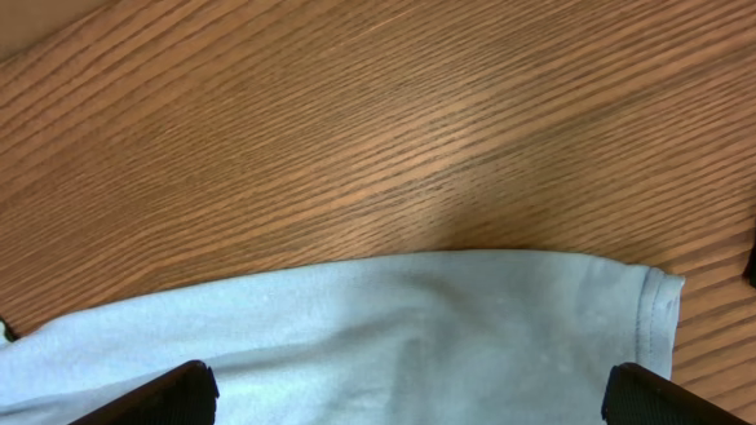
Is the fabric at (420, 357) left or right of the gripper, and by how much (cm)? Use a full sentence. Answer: The TCP must translate sideways to align with the fabric at (420, 357), by 0.5 cm to the right.
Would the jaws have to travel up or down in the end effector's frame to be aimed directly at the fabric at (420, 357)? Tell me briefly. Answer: The gripper should go down.
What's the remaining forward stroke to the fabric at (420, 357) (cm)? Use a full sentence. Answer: The approach depth from the fingertips to the fabric at (420, 357) is about 10.5 cm.
